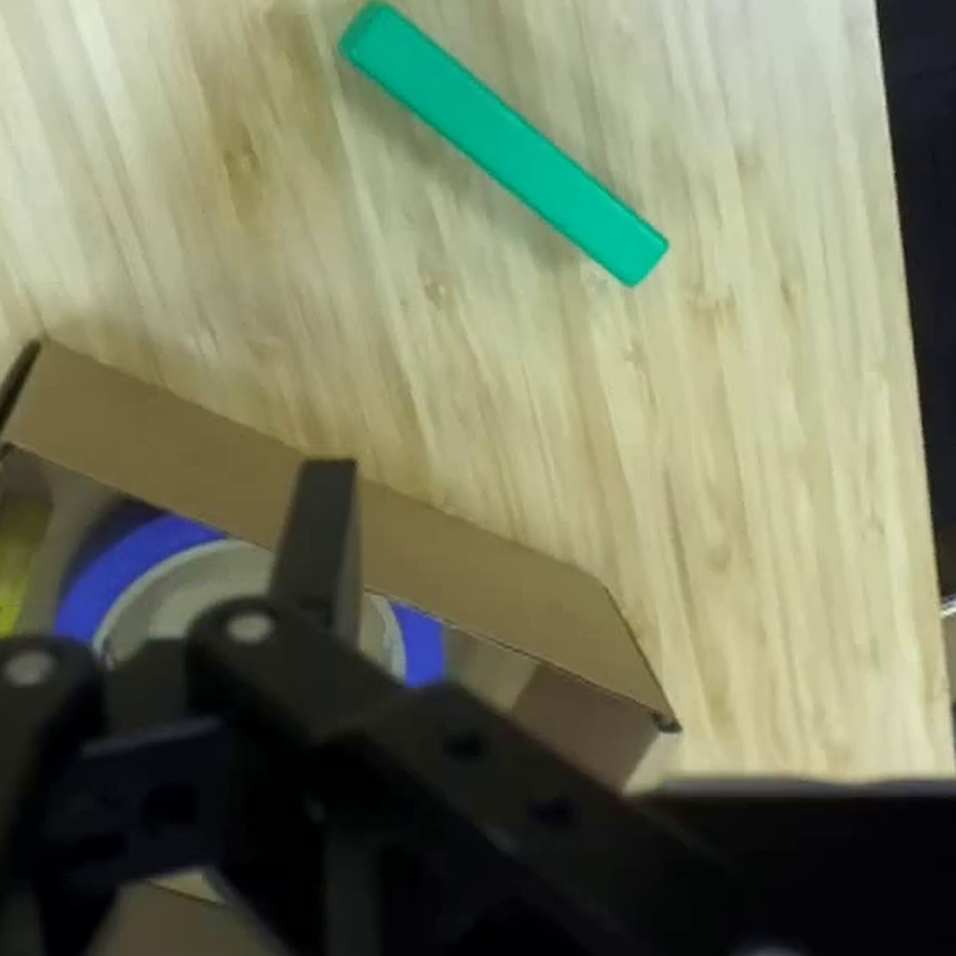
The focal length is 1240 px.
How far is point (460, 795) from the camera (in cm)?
8.6
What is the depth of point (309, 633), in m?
0.115
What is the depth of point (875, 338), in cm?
35.4
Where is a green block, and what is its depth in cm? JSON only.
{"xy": [385, 46], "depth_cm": 27.2}
